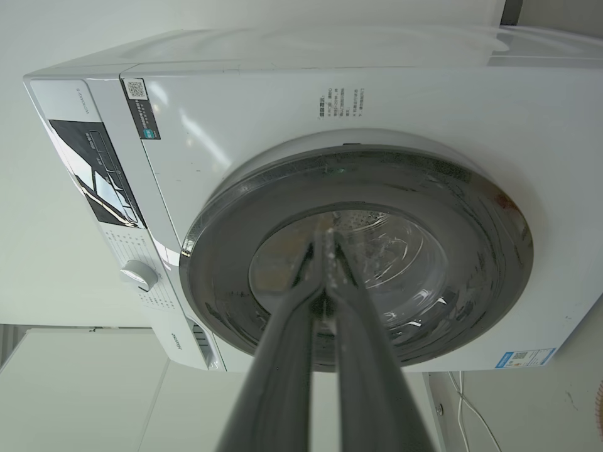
> Which of point (532, 126) and point (247, 282) is at the greater distance from the camera? Return JSON.
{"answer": "point (247, 282)"}
> I need to know if point (143, 149) is closer than 0.3 metres to the camera. Return JSON.
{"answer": false}
> What distance separates point (597, 336) from the camera? In m, please. Roughly is fine. Return JSON.
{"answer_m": 0.55}
> Please report the distance between the lens and point (119, 171). In m, please. Roughly is fine. Return JSON.
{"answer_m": 0.41}
> Does point (382, 141) fall at a range of less than 0.1 metres from the camera? Return JSON.
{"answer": false}
> In this picture, how far from the camera is point (502, 434)? In m, please. Roughly is fine. Return JSON.
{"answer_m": 0.90}
> dist point (119, 171) to point (532, 126)? In m, please. Roughly is fine. Return JSON.
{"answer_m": 0.51}
> Now find how far point (382, 141) is from point (143, 149). In m, please. Roughly is fine. Return JSON.
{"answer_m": 0.28}
